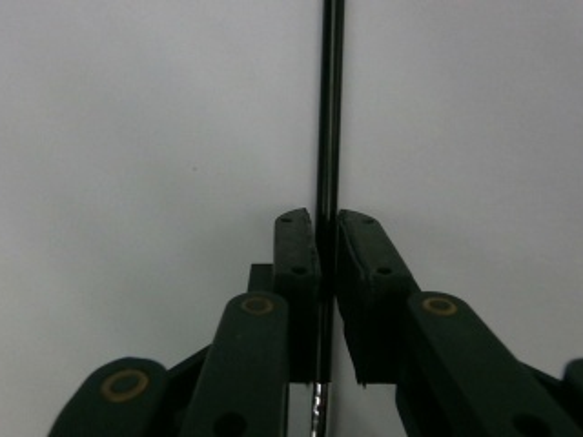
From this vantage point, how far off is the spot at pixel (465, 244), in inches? I'd estimate 4 inches.
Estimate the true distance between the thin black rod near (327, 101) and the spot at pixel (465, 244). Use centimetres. Around 6 centimetres.
